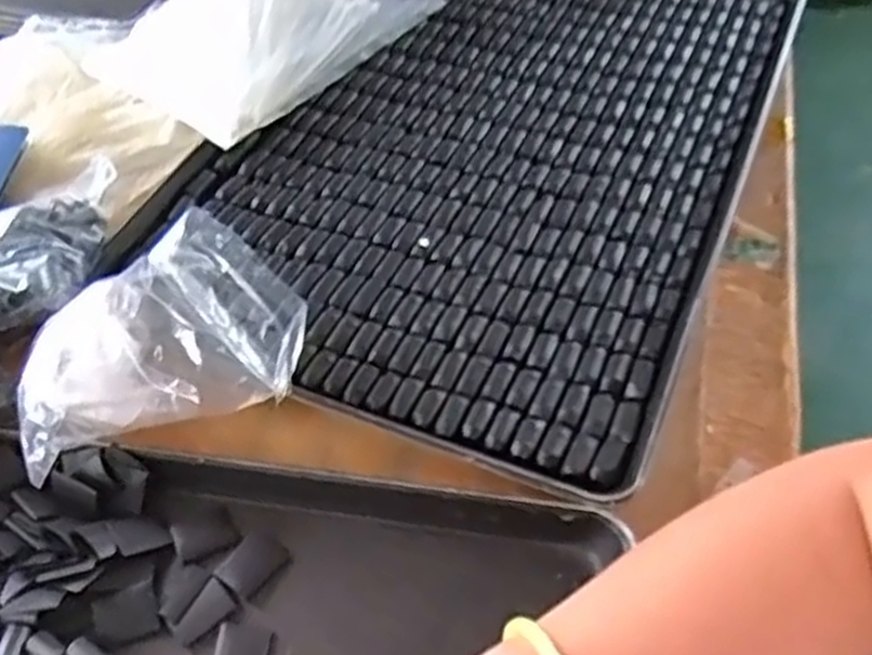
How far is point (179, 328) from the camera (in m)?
0.46
